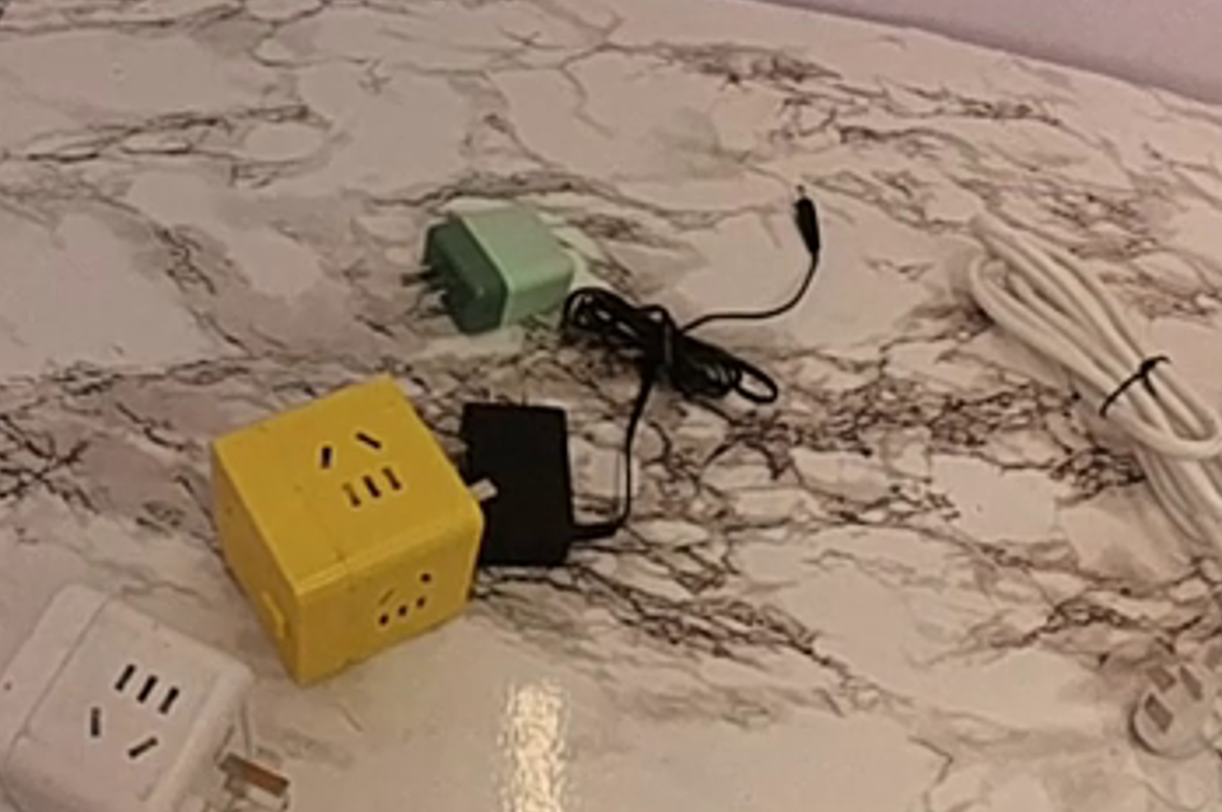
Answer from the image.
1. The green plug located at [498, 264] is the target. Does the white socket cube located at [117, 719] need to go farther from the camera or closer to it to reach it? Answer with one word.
Farther
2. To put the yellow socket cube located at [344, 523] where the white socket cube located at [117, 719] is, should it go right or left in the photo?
Left
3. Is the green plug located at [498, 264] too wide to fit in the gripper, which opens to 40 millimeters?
Yes
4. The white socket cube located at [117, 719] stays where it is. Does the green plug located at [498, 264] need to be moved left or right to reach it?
Left
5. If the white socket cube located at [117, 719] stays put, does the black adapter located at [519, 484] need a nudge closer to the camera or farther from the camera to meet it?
Closer
